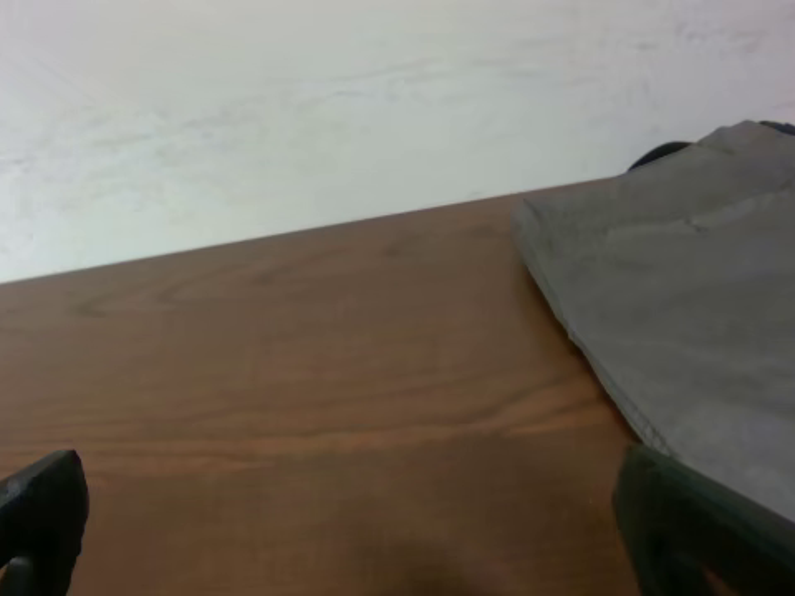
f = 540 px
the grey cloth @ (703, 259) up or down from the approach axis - Down
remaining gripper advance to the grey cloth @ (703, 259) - 27.0 cm
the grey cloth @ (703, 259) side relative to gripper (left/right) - Right
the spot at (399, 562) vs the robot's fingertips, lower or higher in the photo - Lower
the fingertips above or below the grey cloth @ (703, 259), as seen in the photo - Below
